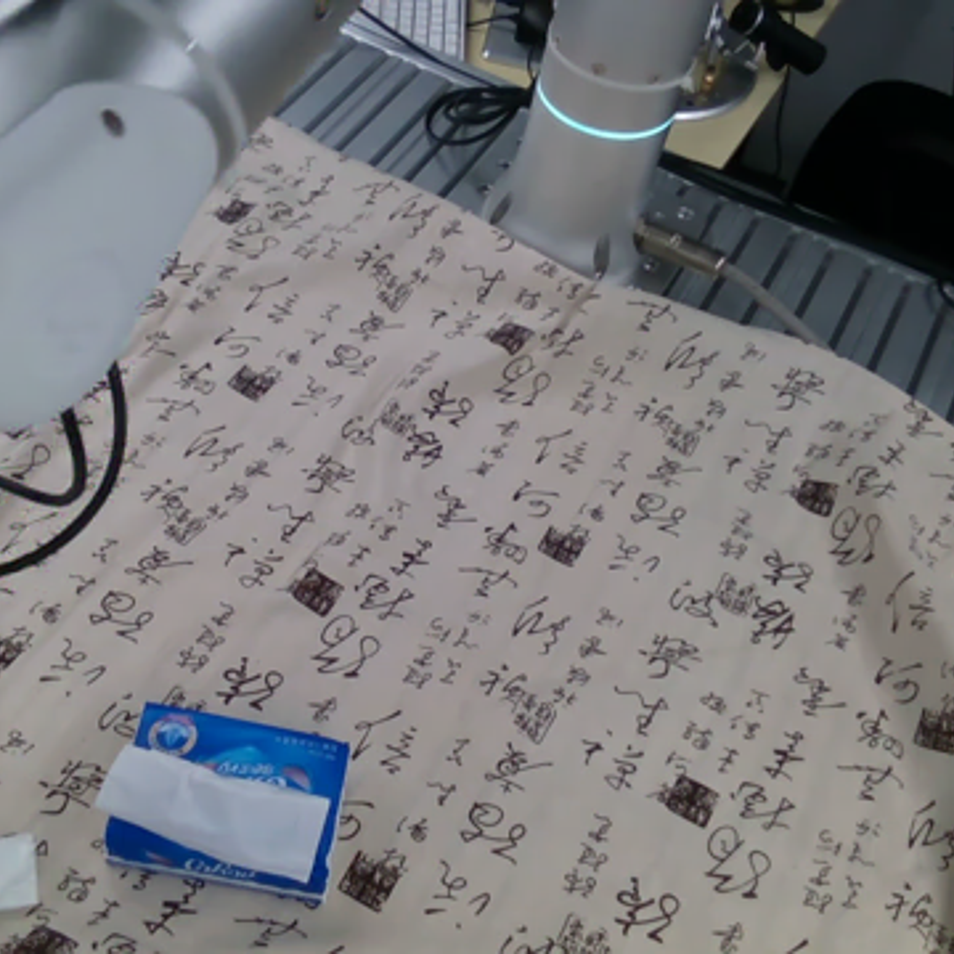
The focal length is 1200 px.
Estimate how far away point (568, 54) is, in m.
0.986
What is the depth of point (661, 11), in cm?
92.8
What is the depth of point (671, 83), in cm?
99.2
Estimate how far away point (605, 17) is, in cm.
94.4
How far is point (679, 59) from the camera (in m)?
0.974
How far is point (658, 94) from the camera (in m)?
0.993
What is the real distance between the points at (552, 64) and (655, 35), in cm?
9.8
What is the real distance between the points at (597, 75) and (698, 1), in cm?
9.4
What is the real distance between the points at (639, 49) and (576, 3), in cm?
6.3
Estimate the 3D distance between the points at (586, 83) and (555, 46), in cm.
4.4
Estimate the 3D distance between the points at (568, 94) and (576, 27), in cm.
5.7
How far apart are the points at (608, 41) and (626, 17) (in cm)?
2.4
